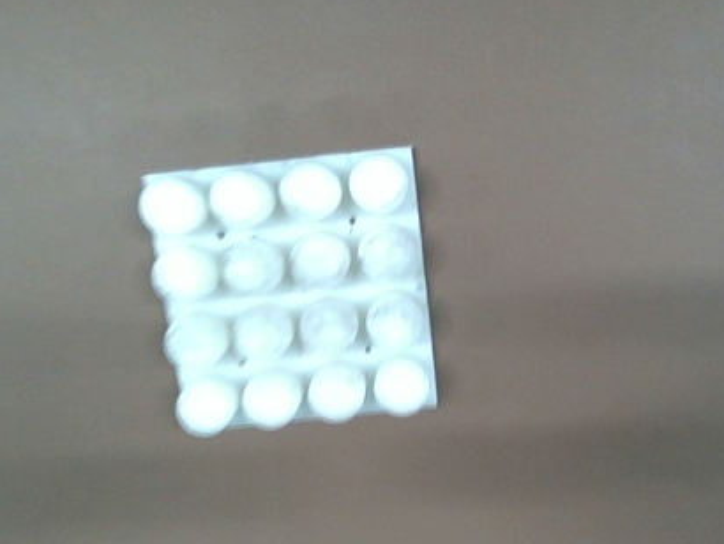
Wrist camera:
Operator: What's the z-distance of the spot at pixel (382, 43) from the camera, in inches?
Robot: 12.9
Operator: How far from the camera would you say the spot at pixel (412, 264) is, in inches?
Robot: 12.8
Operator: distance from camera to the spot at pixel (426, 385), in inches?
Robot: 12.9
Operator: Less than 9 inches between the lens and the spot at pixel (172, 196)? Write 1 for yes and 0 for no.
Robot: 0
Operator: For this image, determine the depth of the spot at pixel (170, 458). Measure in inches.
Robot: 14.1
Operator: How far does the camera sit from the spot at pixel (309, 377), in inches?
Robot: 13.5
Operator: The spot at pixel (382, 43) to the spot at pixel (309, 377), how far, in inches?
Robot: 6.4
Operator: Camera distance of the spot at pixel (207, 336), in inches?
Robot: 13.1
